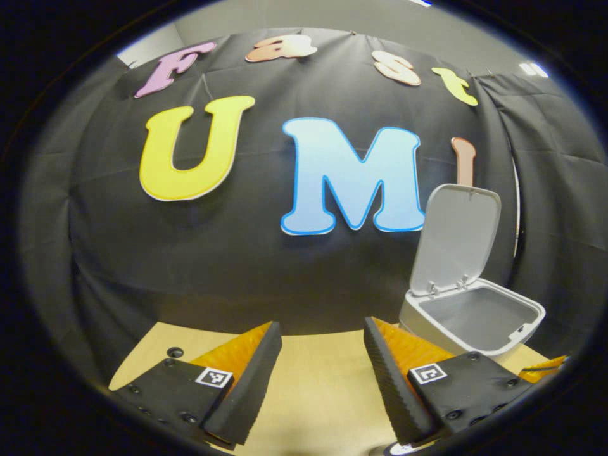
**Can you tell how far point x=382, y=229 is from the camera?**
48.9 centimetres.

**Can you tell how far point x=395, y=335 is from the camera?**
10.2 centimetres.

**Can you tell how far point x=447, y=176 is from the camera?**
49.3 centimetres.

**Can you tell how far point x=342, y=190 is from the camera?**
47.2 centimetres.

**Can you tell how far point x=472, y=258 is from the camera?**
27.7 centimetres.

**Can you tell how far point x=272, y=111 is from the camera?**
44.6 centimetres.

